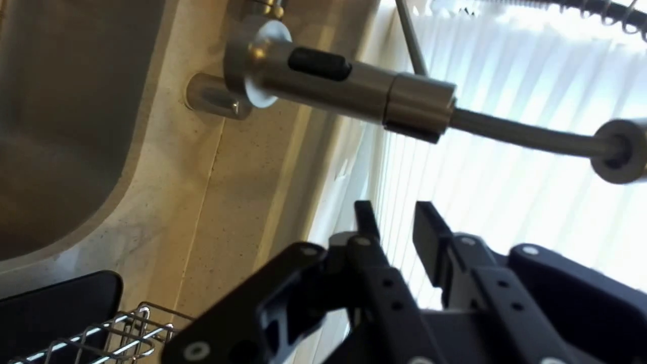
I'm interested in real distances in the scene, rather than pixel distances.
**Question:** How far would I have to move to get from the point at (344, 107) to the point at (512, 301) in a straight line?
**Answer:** 13.6 cm

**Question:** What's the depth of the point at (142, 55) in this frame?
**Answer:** 38.5 cm

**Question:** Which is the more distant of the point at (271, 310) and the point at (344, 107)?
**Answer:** The point at (344, 107)

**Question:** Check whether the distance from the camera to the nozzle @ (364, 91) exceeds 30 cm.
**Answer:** No

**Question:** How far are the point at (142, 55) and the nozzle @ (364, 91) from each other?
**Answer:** 29.6 cm

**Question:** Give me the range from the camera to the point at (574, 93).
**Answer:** 43.1 cm

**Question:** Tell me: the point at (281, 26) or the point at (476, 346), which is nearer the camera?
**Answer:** The point at (476, 346)

